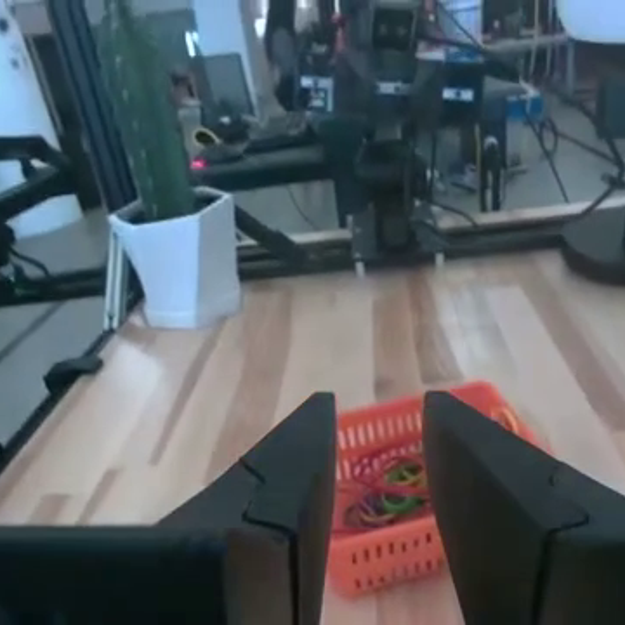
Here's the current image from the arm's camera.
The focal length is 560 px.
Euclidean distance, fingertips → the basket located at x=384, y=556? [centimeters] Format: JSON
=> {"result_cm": 22.4}
